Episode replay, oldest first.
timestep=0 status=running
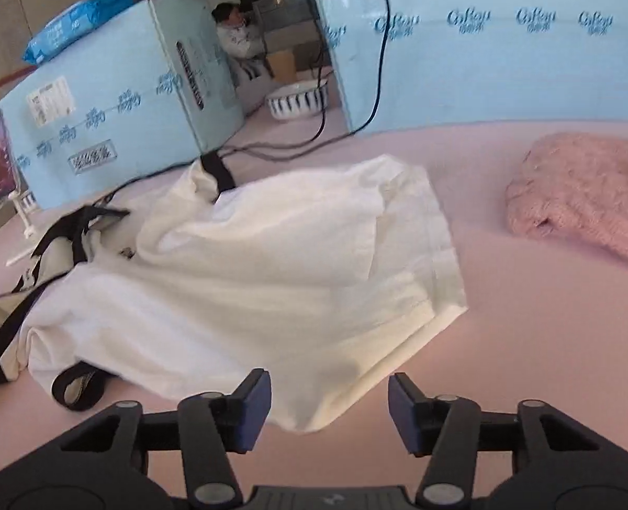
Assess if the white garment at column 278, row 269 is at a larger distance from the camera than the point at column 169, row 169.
No
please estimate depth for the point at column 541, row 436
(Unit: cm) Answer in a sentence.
I'd say 6.5 centimeters.
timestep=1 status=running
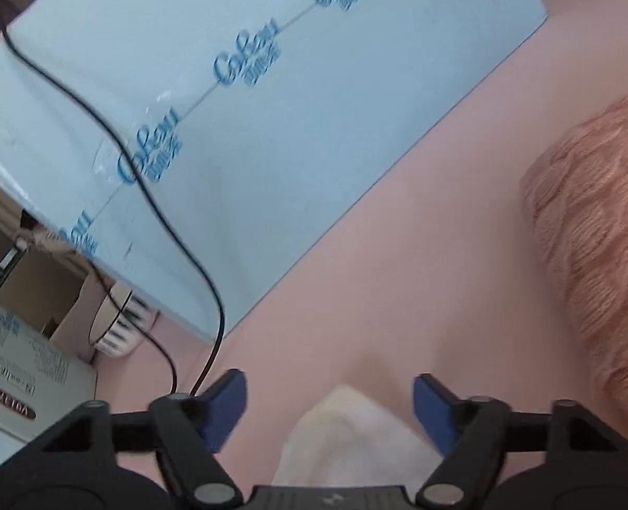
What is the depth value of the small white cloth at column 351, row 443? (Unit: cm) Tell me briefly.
Somewhere near 15.0 centimeters.
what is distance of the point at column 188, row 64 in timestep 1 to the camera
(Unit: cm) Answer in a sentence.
The depth is 21.8 centimeters.
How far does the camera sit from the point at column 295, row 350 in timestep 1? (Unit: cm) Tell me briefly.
24.3 centimeters or so.
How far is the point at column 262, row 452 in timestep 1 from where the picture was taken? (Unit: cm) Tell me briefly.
Approximately 20.5 centimeters.
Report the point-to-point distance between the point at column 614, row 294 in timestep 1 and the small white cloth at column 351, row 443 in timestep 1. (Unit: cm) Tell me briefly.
~11.8 centimeters
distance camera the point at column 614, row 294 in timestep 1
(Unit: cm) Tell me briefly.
Depth: 10.1 centimeters.
